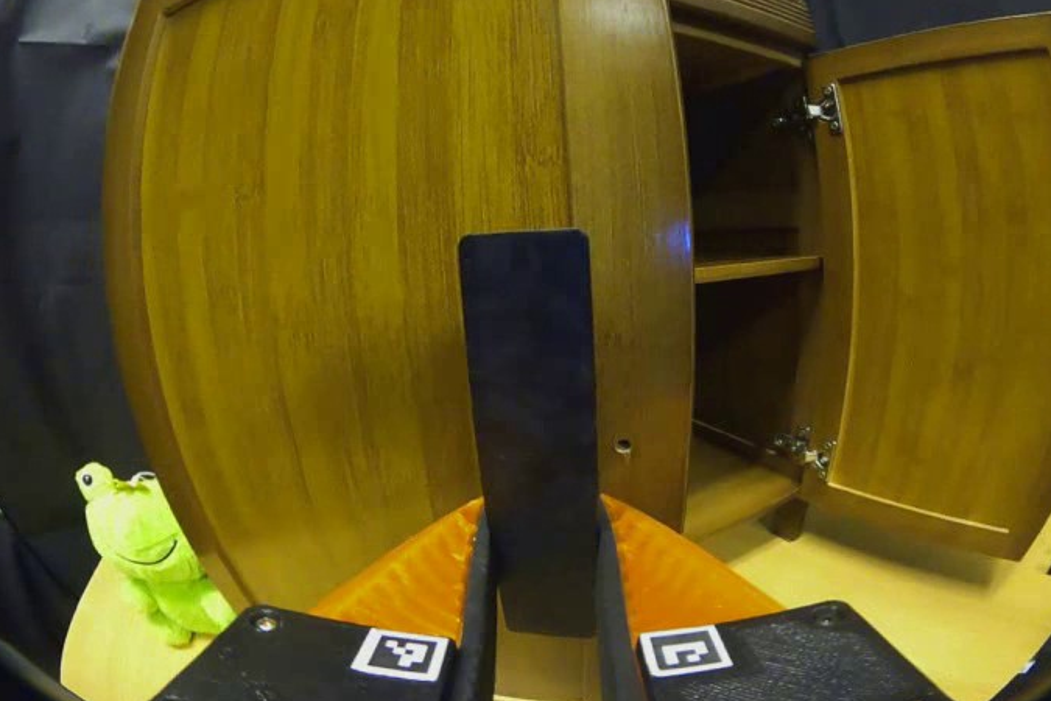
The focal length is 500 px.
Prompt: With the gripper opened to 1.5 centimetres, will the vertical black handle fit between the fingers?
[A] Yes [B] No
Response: [B]

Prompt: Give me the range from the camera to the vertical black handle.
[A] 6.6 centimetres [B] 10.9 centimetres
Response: [B]

